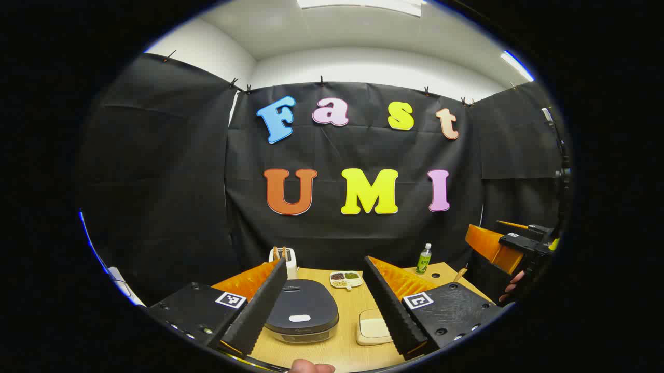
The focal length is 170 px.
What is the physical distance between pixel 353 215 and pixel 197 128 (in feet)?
3.50

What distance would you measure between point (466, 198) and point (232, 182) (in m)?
1.45

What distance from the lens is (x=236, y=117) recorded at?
2.961 feet

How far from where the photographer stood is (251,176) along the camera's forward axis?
91.5 cm

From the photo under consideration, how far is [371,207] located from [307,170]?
438 millimetres

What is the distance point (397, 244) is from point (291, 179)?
30.15 inches

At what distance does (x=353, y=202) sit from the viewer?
923mm

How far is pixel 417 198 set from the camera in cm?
87.9

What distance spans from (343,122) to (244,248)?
3.596 feet

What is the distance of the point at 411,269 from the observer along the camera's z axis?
29.79 inches

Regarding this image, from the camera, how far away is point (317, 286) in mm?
419

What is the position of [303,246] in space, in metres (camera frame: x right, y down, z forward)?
(-0.167, 0.392, 0.911)

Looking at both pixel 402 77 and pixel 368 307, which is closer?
pixel 368 307

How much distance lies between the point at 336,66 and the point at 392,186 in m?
1.10

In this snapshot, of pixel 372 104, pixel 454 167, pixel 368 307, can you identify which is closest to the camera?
pixel 368 307

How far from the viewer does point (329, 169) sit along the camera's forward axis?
3.049 ft

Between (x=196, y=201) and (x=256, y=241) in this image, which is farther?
(x=256, y=241)

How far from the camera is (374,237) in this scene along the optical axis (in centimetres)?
91.7

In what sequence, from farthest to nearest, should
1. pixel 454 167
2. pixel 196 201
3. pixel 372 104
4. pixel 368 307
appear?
pixel 372 104 → pixel 454 167 → pixel 196 201 → pixel 368 307

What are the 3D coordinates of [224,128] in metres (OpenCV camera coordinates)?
(-0.678, -0.430, 0.831)

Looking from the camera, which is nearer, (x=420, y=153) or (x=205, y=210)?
(x=205, y=210)

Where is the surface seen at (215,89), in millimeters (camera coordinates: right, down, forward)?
(-727, -698, 657)

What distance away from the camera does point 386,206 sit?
3.003 ft
